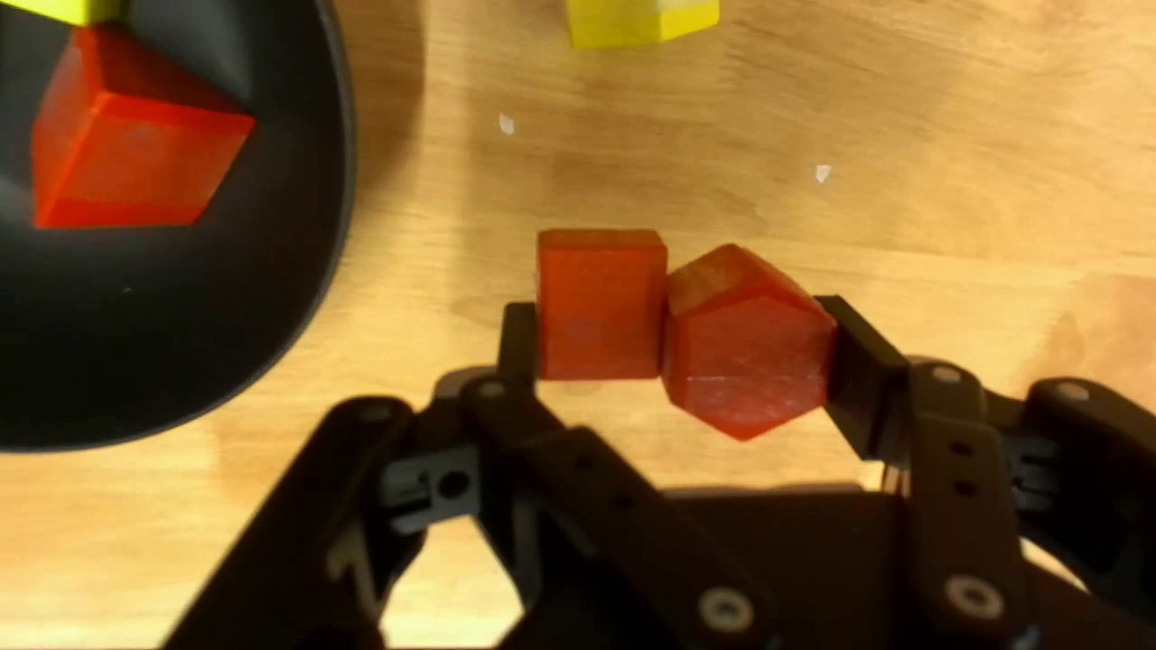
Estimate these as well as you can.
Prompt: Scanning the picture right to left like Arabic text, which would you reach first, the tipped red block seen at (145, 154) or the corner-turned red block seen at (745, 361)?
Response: the corner-turned red block

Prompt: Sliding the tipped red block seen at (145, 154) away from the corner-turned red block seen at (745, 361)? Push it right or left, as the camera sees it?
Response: left

